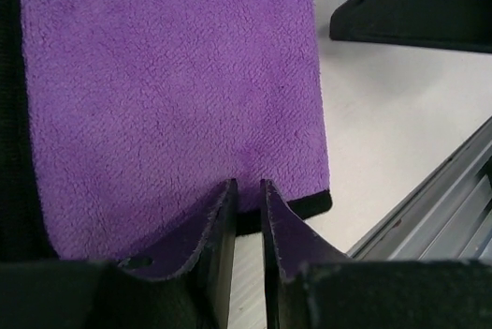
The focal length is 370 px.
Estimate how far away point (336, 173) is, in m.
0.20
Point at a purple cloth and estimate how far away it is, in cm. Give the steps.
Pixel: (168, 33)
Opposite edges: (27, 81), (318, 56)
Size in the image = √((318 - 27)² + (81 - 56)²) = 292 px
Real size ≈ 11.3 cm
Depth = focal length · real size / size in the image = 370 · 11.3 / 292 = 14.3 cm
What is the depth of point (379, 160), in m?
0.22
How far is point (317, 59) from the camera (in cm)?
16.8
